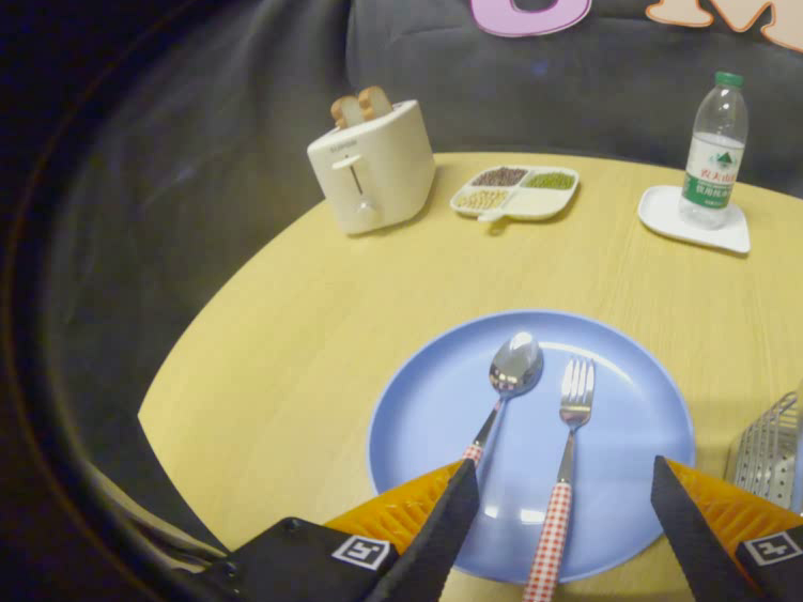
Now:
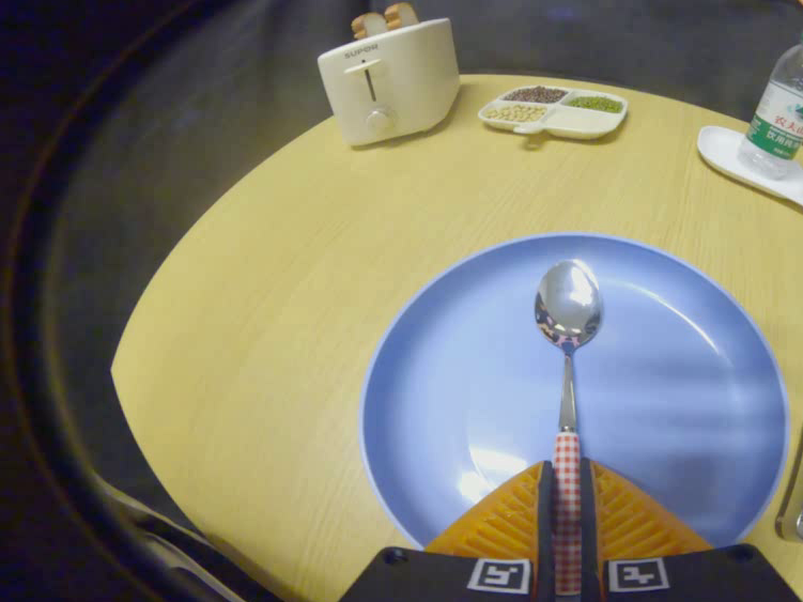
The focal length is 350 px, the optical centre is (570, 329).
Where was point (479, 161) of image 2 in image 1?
[453, 248]
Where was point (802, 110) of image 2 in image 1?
[723, 158]
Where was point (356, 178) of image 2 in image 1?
[353, 264]
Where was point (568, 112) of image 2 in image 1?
[526, 194]
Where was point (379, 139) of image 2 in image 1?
[369, 229]
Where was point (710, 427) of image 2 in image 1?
[638, 452]
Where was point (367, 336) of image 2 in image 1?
[372, 396]
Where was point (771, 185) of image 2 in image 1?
[705, 237]
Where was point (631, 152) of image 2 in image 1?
[579, 226]
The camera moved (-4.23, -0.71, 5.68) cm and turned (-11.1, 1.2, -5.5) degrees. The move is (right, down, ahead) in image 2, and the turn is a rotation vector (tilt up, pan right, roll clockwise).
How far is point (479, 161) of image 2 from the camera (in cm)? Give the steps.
Match in image 1: (453, 248)
Lens distortion: too large to triangulate
Depth by eye: about 29.1 cm
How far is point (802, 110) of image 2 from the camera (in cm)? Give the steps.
Match in image 1: (723, 158)
Lens distortion: too large to triangulate
Depth by eye: about 21.1 cm
